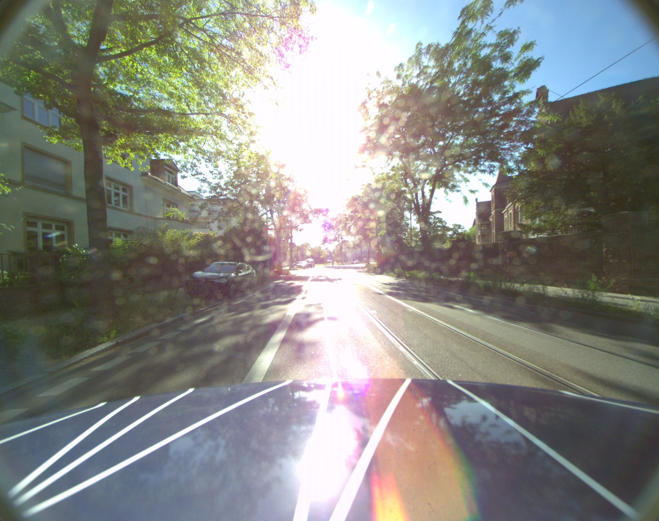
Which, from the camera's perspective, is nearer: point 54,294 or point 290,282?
point 54,294

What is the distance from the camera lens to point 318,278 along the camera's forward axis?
2097cm

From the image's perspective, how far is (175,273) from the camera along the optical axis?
13.2m

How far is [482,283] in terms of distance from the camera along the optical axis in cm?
962

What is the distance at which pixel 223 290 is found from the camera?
9.67m

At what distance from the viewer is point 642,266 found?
294 inches

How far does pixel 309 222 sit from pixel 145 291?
2904 centimetres

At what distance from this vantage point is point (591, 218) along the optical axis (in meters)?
16.7

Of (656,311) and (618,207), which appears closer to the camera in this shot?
(656,311)

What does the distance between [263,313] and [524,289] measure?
9.17 metres

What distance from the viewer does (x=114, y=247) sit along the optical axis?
1317 centimetres

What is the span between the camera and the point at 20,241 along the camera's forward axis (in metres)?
10.3

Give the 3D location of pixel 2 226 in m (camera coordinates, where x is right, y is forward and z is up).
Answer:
(-13.78, 9.71, 1.53)

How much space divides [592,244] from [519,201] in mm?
7744

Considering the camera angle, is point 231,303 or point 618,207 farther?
point 618,207

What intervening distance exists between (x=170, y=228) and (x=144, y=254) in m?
9.63

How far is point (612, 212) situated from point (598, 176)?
1917 millimetres

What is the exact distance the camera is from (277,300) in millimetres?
10196

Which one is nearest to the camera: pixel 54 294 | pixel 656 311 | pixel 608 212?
pixel 656 311

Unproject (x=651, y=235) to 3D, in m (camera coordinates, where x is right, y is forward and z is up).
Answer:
(10.00, 7.22, 0.84)

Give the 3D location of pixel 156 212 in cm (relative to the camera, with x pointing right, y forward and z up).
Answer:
(-1414, 1883, 409)

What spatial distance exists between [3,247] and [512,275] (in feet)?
77.9

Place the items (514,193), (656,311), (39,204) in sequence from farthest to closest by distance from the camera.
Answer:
(514,193)
(39,204)
(656,311)
